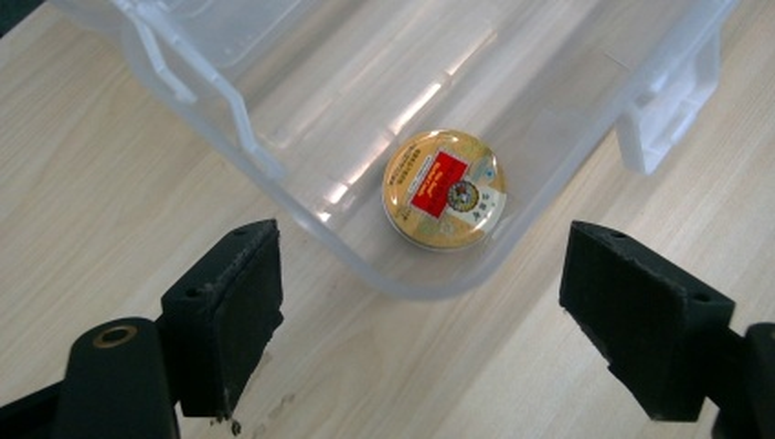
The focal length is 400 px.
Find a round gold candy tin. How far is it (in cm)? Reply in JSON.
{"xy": [443, 182], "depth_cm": 22.2}
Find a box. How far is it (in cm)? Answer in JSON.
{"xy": [307, 81], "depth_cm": 27.0}
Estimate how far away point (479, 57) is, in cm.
26.9
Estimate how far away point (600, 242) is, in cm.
8.7
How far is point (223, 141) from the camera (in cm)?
26.0
